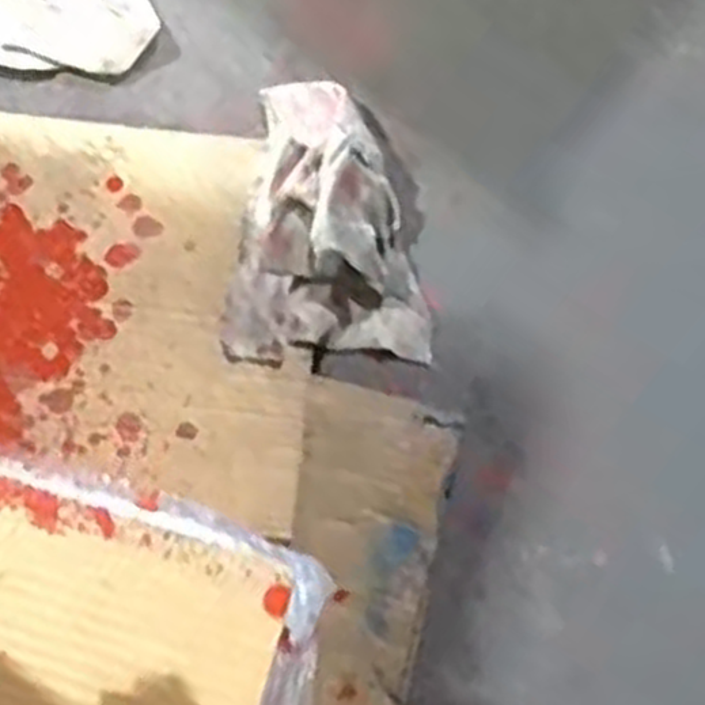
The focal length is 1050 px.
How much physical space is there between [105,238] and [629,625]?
1.318ft

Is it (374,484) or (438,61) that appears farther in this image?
(438,61)

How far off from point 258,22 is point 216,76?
51 mm

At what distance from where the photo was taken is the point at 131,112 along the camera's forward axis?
70.9cm

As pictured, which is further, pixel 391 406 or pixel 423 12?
pixel 423 12

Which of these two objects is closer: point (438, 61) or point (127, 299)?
point (127, 299)

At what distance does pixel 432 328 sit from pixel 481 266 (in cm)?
5.5

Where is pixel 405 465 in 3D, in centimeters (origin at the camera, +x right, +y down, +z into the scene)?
(3.1, 6.8, 65.5)

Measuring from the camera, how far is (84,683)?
1.325 ft

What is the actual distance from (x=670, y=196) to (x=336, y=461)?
0.28 metres

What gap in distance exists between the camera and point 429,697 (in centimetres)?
64.5

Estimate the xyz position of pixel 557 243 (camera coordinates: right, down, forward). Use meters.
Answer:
(0.134, -0.073, 0.715)

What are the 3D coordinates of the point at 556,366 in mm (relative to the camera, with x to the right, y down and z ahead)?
(129, 8, 698)

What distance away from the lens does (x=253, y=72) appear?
0.72 meters

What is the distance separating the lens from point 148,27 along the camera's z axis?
2.364 ft

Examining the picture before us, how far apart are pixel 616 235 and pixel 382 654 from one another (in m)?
0.31

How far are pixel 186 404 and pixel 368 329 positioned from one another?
0.13m

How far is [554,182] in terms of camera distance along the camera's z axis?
0.73m

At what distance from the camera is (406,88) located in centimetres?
73.3

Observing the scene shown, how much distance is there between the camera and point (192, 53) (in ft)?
2.36

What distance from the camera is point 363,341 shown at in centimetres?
68.9
